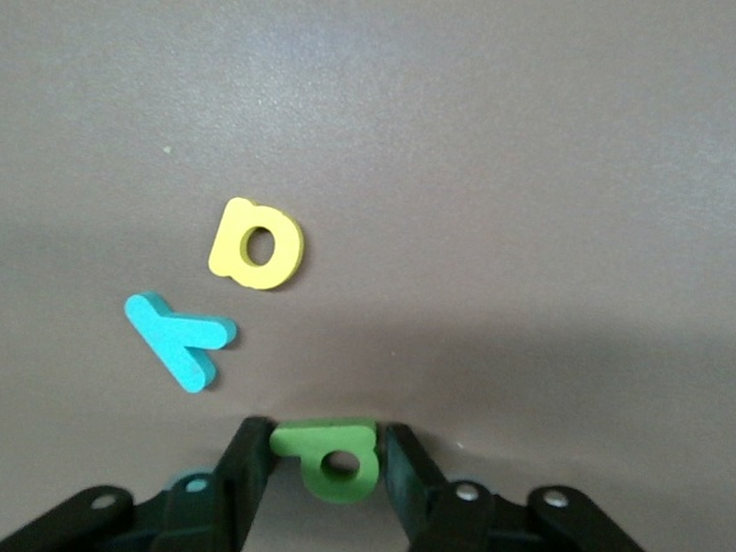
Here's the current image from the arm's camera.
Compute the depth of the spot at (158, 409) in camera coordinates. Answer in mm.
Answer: about 160 mm
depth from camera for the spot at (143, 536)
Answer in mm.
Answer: about 106 mm
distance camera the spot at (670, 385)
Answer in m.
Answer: about 0.147 m
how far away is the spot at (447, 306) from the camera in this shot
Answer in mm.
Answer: about 150 mm
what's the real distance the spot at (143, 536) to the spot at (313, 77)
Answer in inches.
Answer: about 5.0 in
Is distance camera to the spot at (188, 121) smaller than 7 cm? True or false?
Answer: false
